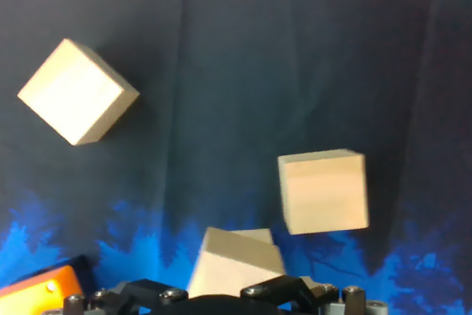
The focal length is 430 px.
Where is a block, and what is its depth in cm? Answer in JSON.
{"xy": [77, 94], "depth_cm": 33.8}
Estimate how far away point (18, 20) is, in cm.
39.0
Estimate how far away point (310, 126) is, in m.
0.39
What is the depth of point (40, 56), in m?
0.39
